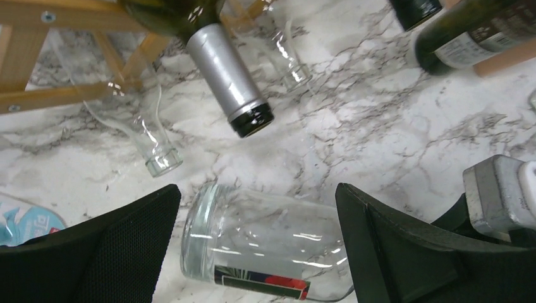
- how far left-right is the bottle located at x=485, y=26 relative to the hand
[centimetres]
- right by 22.4 cm
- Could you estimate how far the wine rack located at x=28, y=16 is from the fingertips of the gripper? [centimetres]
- around 15.8 cm
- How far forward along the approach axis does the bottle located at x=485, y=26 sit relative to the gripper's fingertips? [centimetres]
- around 19.0 cm
